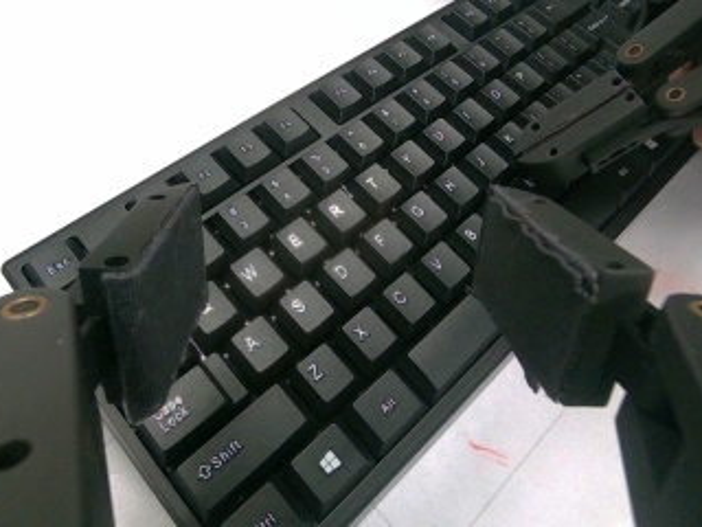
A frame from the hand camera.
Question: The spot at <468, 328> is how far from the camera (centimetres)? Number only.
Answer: 15.9

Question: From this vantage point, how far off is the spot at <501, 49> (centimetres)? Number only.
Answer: 22.1

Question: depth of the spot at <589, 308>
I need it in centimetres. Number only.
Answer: 7.6

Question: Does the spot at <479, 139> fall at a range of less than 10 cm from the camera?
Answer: no

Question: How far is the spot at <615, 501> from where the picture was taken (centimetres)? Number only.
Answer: 16.0

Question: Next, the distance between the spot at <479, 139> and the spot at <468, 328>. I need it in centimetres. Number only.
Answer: 8.3

